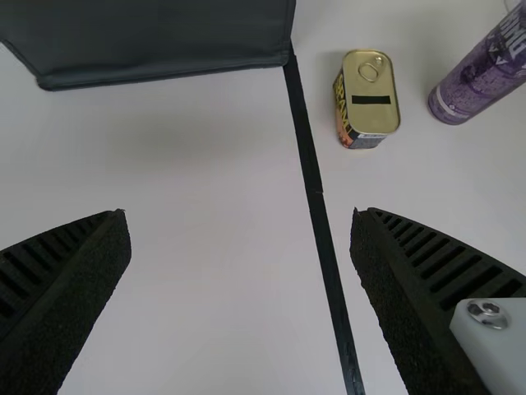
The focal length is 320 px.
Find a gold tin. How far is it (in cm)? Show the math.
Location: (367, 113)
Endpoints: (361, 50), (371, 147)
Apparent size = √((371 - 361)² + (147 - 50)²) = 98 px
Actual size ≈ 10.7 cm
Distance = focal length · actual size / apparent size = 320 · 10.7 / 98 = 34.9 cm
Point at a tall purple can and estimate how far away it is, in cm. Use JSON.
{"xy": [491, 70], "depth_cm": 29.7}
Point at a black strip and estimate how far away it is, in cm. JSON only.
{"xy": [298, 107], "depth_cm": 38.8}
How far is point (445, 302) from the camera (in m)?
0.071
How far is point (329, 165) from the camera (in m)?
0.372
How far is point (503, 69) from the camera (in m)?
0.289
